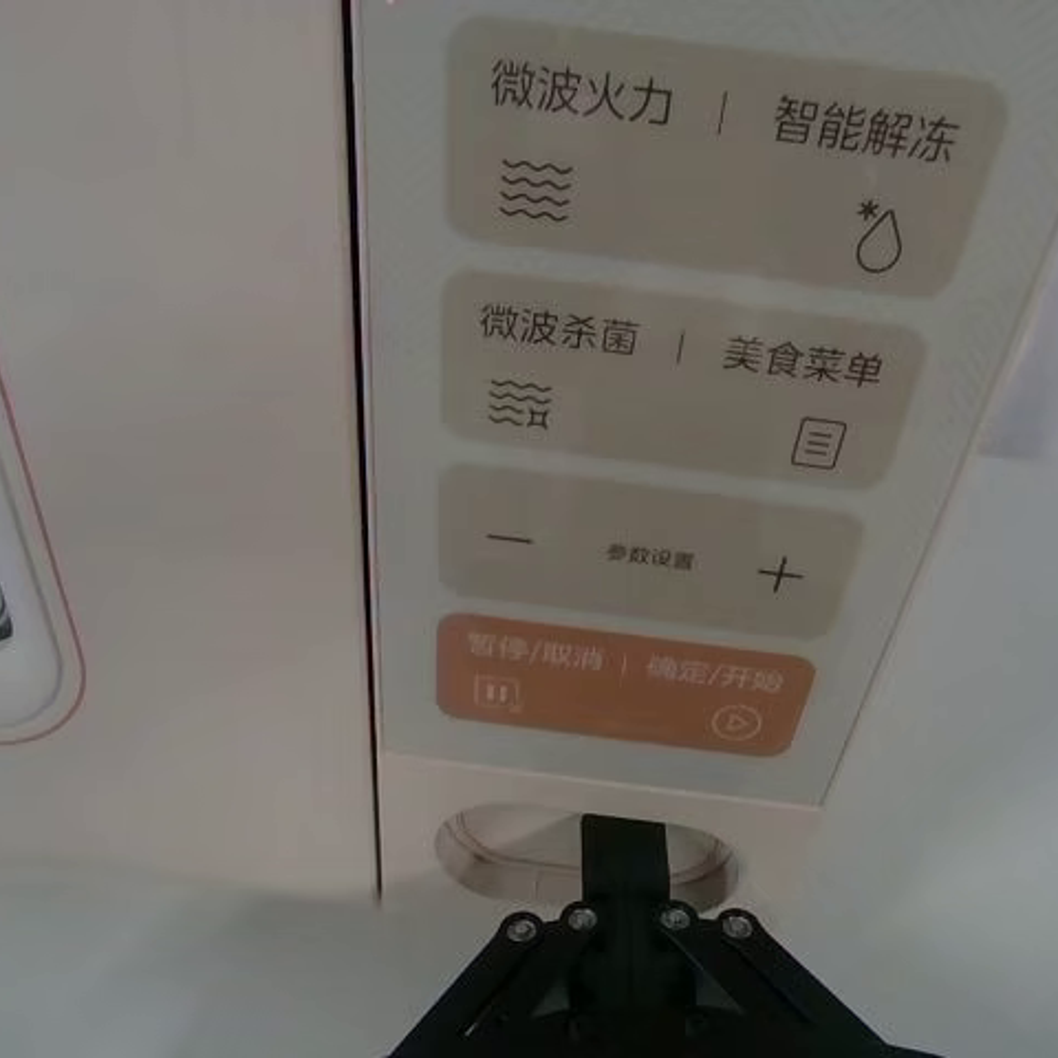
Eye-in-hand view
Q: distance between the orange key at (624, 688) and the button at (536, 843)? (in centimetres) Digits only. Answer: 4.7
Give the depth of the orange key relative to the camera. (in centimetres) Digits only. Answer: 13.7
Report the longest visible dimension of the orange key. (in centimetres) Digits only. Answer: 5.8
